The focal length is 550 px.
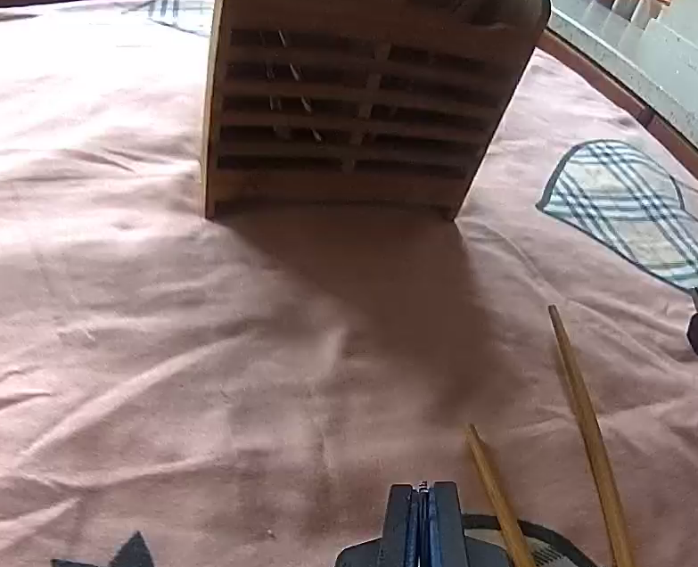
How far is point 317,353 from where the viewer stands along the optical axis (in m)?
0.212

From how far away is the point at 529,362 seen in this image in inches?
9.18

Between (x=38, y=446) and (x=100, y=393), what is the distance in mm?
30

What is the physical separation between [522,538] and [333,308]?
4.70 inches

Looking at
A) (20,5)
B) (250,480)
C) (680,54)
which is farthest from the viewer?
(20,5)

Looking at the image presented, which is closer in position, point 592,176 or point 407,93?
point 407,93

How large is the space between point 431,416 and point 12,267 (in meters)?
0.187

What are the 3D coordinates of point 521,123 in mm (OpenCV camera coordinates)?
(143, -141, 443)

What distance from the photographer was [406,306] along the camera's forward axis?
24.3cm

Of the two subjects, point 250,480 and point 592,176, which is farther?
point 592,176

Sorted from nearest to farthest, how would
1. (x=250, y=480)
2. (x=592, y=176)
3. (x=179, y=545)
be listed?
(x=179, y=545) → (x=250, y=480) → (x=592, y=176)

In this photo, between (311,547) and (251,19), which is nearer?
(311,547)

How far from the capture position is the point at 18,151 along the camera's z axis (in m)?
0.269

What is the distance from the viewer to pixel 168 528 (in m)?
0.148

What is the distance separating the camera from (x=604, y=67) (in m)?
0.624

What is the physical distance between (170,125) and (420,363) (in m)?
0.212

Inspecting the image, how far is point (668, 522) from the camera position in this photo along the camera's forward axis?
0.182 m

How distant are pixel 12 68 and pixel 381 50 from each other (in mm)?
309

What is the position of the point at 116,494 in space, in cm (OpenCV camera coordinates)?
(-7.4, 6.2, 15.1)

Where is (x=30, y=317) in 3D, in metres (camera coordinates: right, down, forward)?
(-0.127, 0.009, 0.192)

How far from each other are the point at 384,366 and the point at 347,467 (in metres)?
0.049

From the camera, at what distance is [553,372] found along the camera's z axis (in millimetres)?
232

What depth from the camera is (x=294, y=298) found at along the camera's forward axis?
0.232 meters
